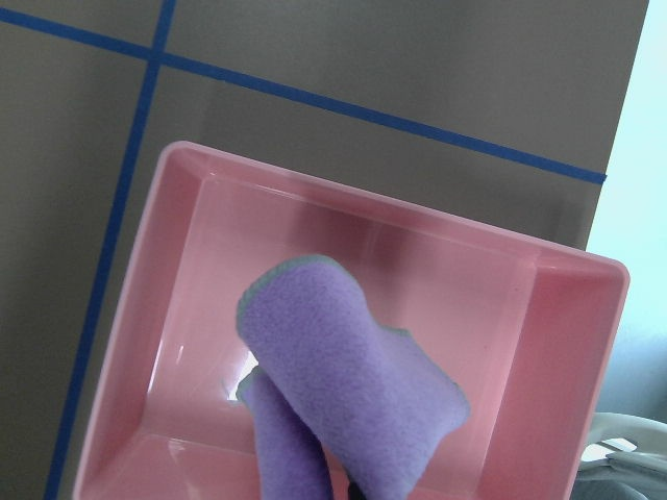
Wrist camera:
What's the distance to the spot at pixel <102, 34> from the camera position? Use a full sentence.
The estimated depth of the spot at pixel <102, 34> from the camera is 38.6 centimeters.

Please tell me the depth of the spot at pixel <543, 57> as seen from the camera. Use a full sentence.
In this image, the depth of the spot at pixel <543, 57> is roughly 42.6 centimeters.

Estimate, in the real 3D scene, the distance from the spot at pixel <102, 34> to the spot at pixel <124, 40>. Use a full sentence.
Measured point to point, the spot at pixel <102, 34> and the spot at pixel <124, 40> are 1.7 centimeters apart.

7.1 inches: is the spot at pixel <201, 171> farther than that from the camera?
yes

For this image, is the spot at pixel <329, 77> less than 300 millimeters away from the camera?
no

